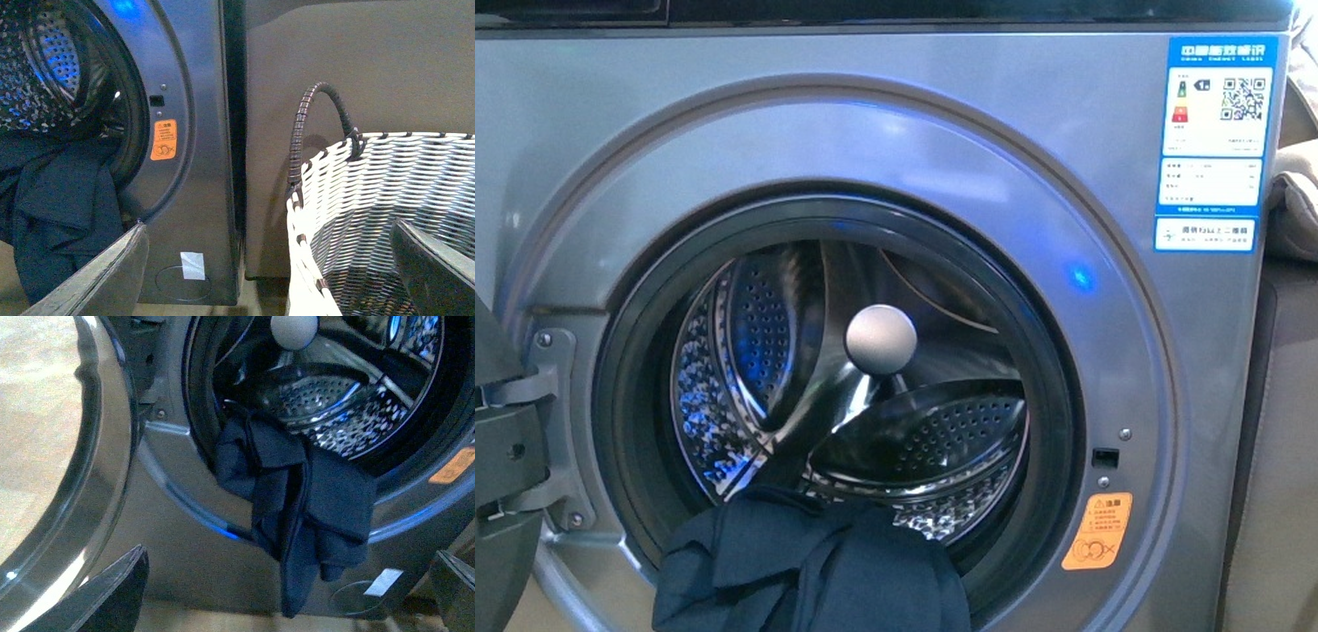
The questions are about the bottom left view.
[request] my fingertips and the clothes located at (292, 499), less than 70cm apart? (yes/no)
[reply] yes
